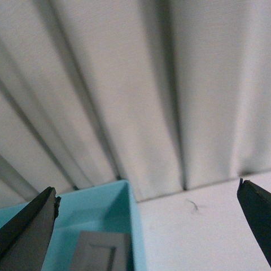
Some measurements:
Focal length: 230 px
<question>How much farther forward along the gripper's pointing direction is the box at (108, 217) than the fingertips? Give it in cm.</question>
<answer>approximately 22.7 cm</answer>
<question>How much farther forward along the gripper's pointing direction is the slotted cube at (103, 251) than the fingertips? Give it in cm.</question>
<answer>approximately 12.2 cm</answer>
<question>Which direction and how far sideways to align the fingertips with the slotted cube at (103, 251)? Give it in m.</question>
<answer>0.032 m left</answer>
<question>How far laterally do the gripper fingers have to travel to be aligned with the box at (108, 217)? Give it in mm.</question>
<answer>30 mm left</answer>
